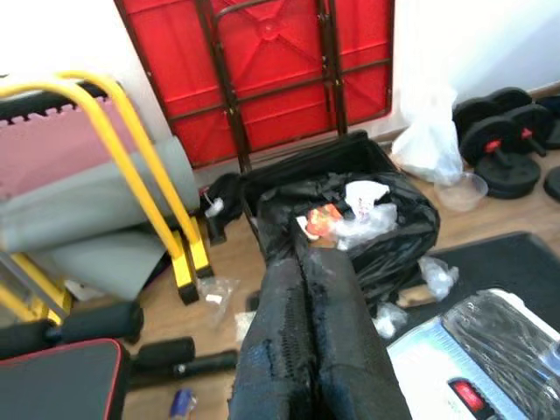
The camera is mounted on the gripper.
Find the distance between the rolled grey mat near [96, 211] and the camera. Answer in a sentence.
Seen from the camera, the rolled grey mat near [96, 211] lies at a depth of 107.6 centimeters.
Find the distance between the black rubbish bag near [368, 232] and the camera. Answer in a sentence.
Seen from the camera, the black rubbish bag near [368, 232] lies at a depth of 98.0 centimeters.
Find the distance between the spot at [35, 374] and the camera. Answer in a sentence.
Seen from the camera, the spot at [35, 374] lies at a depth of 52.3 centimeters.
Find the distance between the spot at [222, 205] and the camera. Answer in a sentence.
Seen from the camera, the spot at [222, 205] lies at a depth of 142.5 centimeters.
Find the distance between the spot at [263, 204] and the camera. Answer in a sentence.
Seen from the camera, the spot at [263, 204] lies at a depth of 108.1 centimeters.
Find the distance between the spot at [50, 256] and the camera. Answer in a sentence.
Seen from the camera, the spot at [50, 256] lies at a depth of 108.4 centimeters.
